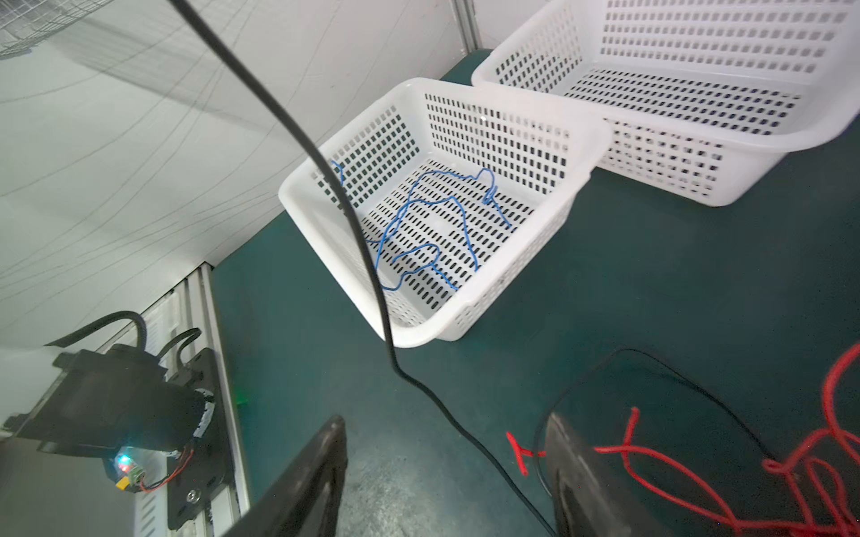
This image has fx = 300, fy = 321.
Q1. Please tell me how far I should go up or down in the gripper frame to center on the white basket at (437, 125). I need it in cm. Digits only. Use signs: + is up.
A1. 4.9

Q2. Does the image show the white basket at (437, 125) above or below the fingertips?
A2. above

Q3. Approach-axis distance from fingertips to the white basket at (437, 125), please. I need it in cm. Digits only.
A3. 44.3

